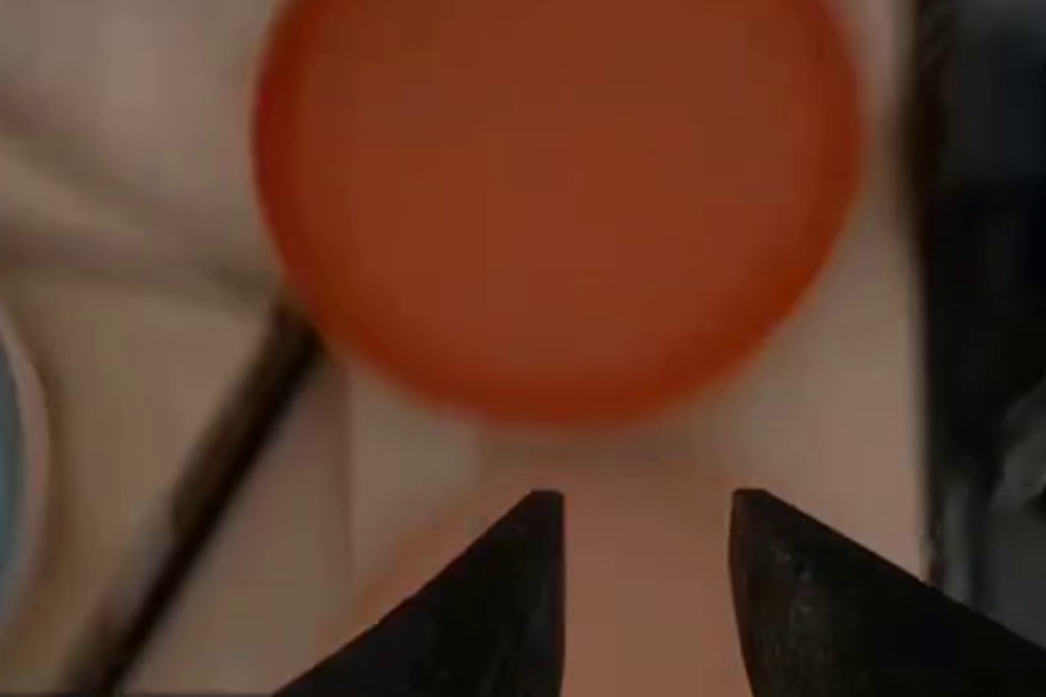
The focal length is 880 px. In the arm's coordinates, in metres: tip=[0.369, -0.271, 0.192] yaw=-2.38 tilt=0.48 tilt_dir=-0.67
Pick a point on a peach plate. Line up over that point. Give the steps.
Peach plate: at (641, 684)
Where the gripper would land: (653, 508)
Gap right in the picture: about -0.005 m
Gap up in the picture: about -0.059 m
Picture right, in the arm's axes = (cos(yaw), sin(yaw)) = (cos(-2.38), sin(-2.38)) = (-0.724, -0.690)
Picture up, in the arm's axes = (-sin(yaw), cos(yaw)) = (0.690, -0.724)
Move = gap right * picture right + gap up * picture up = -0.005 * (-0.724, -0.690) + (-0.059) * (0.690, -0.724) = (-0.037, 0.046) m
Goal = tip + move = (0.369, -0.271) + (-0.037, 0.046) = (0.332, -0.225) m
Length of the move = sqrt((-0.037)^2 + 0.046^2) = 0.059 m
Lined up before the move (within 0.02 m)? 0.059 >= 0.02, so no
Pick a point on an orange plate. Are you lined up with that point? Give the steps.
Orange plate: at (560, 147)
Where the gripper would land: (653, 508)
Gap right in the picture: about -0.030 m
Gap up in the picture: about 0.122 m
Picture right, in the arm's axes = (cos(yaw), sin(yaw)) = (cos(-2.38), sin(-2.38)) = (-0.724, -0.690)
Picture up, in the arm's axes = (-sin(yaw), cos(yaw)) = (0.690, -0.724)
Move = gap right * picture right + gap up * picture up = -0.030 * (-0.724, -0.690) + 0.122 * (0.690, -0.724) = (0.106, -0.068) m
Goal = tip + move = (0.369, -0.271) + (0.106, -0.068) = (0.475, -0.339) m
Length of the move = sqrt(0.106^2 + (-0.068)^2) = 0.126 m
Lined up (within 0.02 m)? 0.126 >= 0.02, so no
